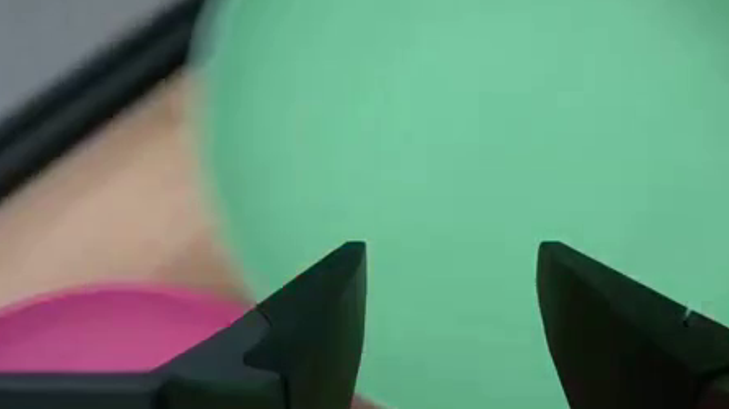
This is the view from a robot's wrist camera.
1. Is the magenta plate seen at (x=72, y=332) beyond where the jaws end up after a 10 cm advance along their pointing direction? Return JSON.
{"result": false}
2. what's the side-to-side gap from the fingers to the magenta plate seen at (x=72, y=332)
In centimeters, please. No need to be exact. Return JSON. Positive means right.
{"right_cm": -13}
